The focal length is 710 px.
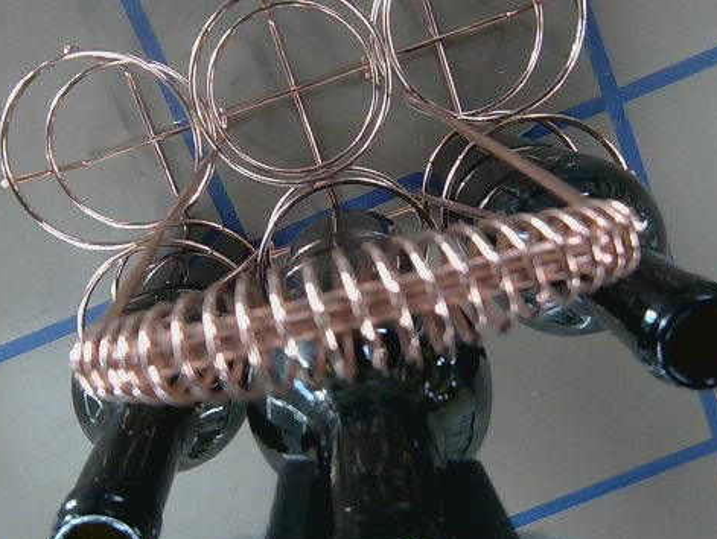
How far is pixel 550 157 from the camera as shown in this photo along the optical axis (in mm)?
280

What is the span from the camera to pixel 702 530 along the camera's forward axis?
49.5cm

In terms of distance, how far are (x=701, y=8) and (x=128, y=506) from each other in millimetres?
406

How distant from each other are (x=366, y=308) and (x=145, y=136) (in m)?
0.342

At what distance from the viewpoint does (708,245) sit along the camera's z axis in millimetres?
448

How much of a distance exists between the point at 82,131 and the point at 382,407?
0.319 meters

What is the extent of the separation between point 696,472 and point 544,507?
0.103 metres

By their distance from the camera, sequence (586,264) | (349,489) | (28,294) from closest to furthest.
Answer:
(586,264), (349,489), (28,294)

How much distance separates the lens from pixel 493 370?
459 millimetres

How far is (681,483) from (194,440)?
14.27 inches

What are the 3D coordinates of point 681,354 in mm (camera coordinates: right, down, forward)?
(83, 22, 186)

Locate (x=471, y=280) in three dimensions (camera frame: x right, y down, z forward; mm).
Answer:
(16, 2, 104)

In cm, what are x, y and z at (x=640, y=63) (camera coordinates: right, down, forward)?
(16.6, -12.2, 42.0)

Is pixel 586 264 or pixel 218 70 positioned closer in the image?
pixel 586 264

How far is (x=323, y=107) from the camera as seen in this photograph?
0.413 m

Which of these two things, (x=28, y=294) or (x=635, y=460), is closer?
(x=28, y=294)

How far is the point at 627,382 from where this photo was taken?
18.38 inches

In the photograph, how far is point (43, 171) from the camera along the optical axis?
41.2cm

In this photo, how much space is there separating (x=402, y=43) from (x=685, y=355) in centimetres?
27.6

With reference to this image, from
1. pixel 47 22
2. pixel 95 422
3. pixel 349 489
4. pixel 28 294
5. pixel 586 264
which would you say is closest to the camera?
pixel 586 264

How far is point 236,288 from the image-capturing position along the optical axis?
11.0 centimetres

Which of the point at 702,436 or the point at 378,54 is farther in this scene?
the point at 702,436

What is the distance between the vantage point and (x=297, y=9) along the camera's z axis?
15.76 inches
